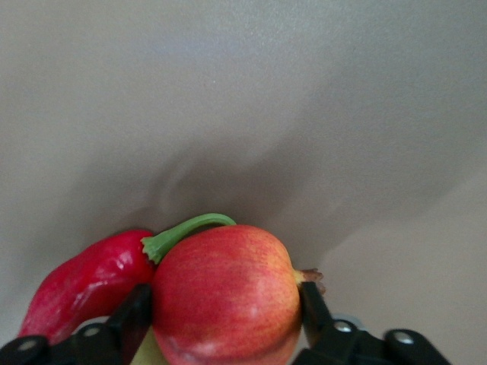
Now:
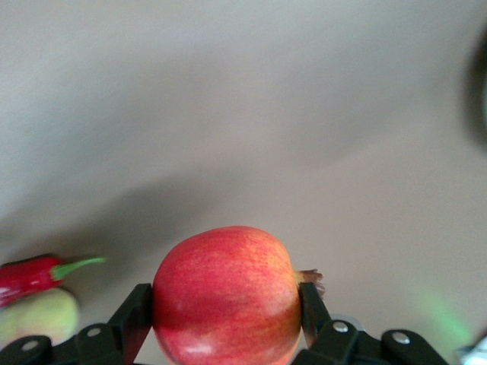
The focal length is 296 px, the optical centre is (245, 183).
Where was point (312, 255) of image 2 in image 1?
out of view
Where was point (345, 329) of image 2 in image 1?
on the gripper
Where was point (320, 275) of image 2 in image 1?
moved
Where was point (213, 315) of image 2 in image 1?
moved
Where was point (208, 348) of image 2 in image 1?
moved
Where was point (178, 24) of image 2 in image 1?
out of view
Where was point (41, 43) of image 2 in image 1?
out of view
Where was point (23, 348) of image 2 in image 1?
on the gripper
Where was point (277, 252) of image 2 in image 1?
moved
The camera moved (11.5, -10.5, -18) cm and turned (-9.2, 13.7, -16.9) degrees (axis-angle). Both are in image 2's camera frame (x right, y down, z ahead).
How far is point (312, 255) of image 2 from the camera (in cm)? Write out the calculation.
In image 1: out of view, so can't triangulate
Estimated depth ≈ 38.6 cm
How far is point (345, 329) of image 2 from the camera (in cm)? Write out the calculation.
In image 1: it moves with the camera, so can't triangulate
Estimated depth ≈ 10.5 cm
